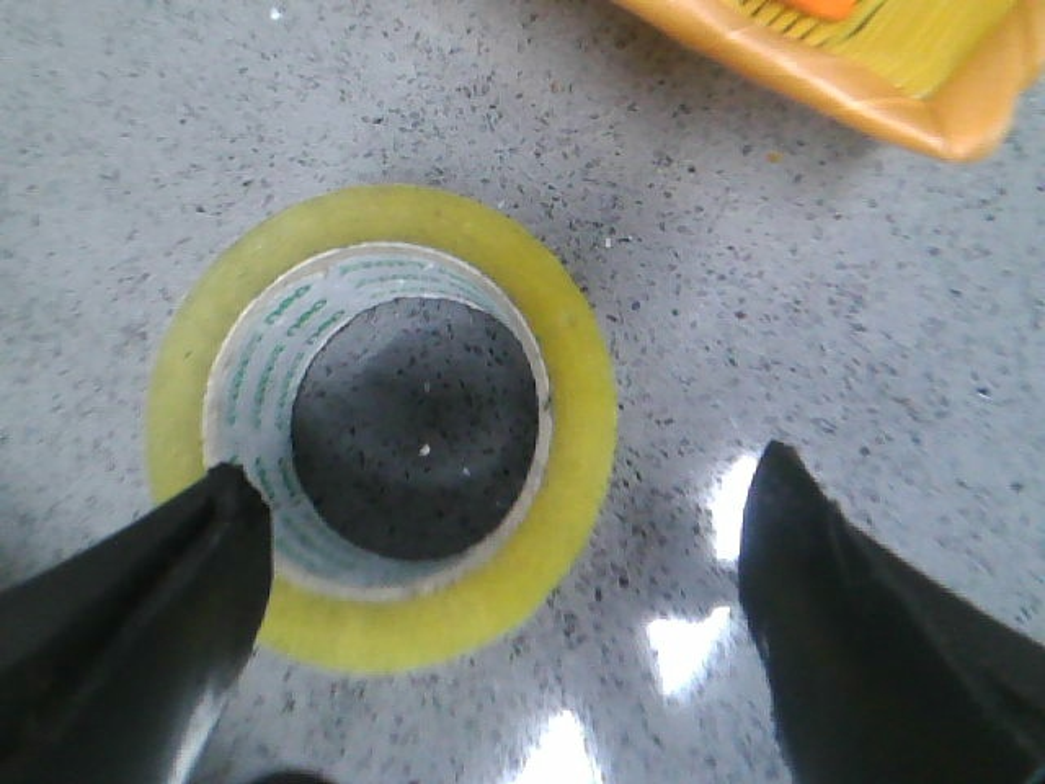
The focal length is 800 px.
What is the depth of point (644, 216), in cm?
23.5
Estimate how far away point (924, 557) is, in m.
0.214
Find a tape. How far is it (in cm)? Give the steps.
Position in the image: (356, 249)
Edge pixels: (248, 232), (530, 613)
Size in the image = sqrt((530 - 248)^2 + (613 - 232)^2) = 474 px
Actual size ≈ 11.2 cm
Depth = focal length * actual size / size in the image = 800 * 11.2 / 474 = 18.9 cm
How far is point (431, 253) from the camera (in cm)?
19.1
